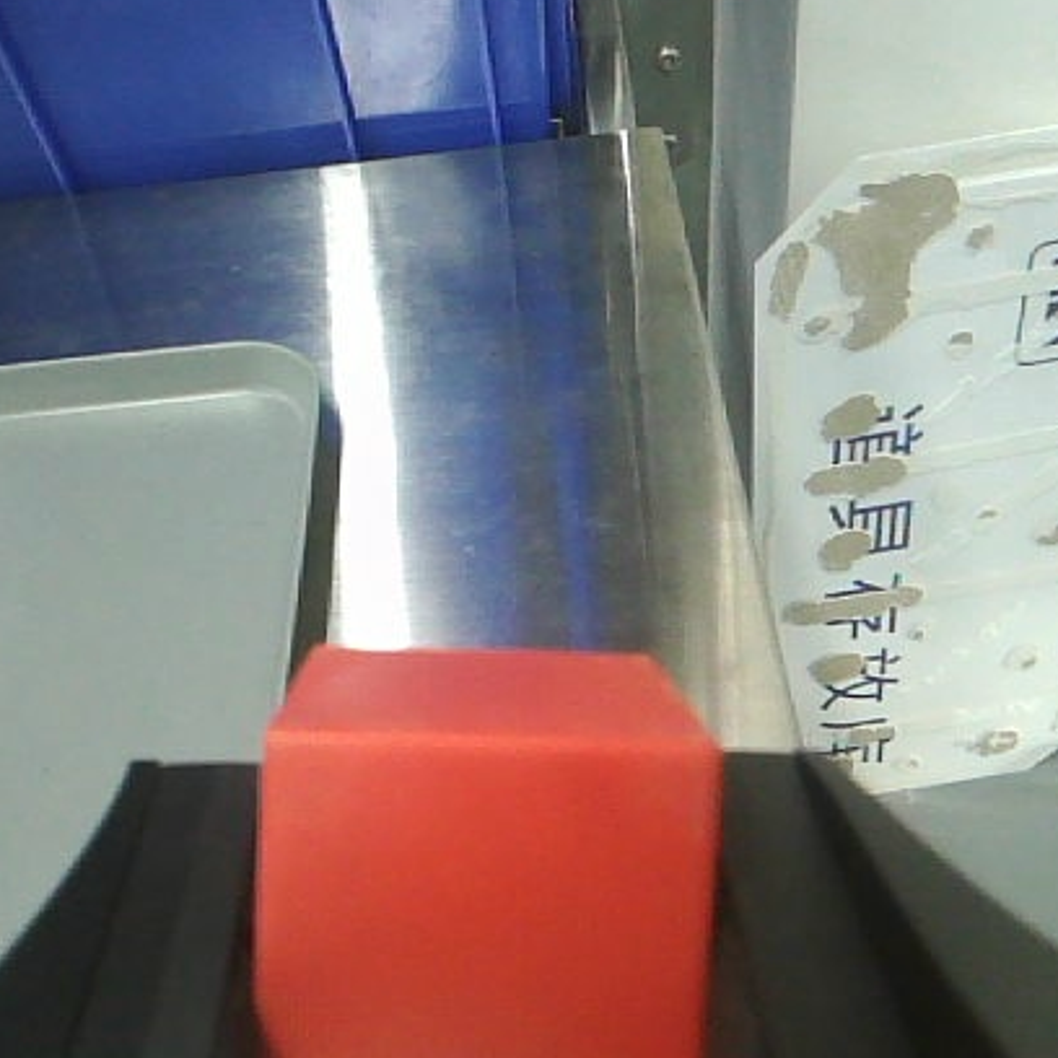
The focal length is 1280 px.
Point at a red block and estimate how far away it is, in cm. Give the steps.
Pixel: (488, 882)
Edge pixels: (257, 904), (711, 909)
Size in pixels = √((711 − 257)² + (909 − 904)²) = 454 px
Real size ≈ 3.3 cm
Depth = focal length × real size / size in pixels = 1280 × 3.3 / 454 = 9.3 cm
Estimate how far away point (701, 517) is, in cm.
38.6
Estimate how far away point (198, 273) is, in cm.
51.6
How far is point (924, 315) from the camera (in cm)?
83.7
